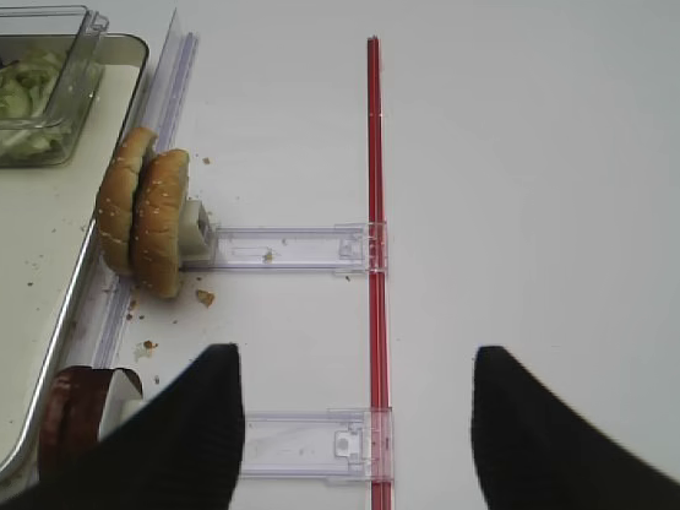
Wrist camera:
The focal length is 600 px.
> Please report the distance between the lens and the spot at pixel (31,358). Tell me briefly.
28 cm from the camera.
> Give the depth of the holders near (288,247) relative to the camera. Answer in a sentence.
It's about 31 cm away.
> Which sits closer to the camera, the spot at pixel (156,287) or the spot at pixel (222,161), in this frame? Answer in a sentence.
The spot at pixel (156,287) is closer.
